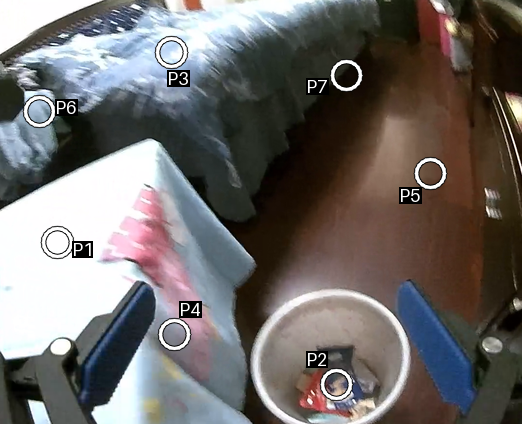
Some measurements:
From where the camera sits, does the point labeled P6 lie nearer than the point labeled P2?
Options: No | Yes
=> No
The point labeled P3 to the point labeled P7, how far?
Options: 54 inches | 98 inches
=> 54 inches
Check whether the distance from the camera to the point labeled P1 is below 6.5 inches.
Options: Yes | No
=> No
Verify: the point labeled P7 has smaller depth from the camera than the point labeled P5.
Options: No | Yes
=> No
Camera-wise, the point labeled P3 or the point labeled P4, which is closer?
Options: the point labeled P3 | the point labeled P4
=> the point labeled P4
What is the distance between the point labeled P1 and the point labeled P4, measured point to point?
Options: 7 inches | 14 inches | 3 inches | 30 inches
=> 7 inches
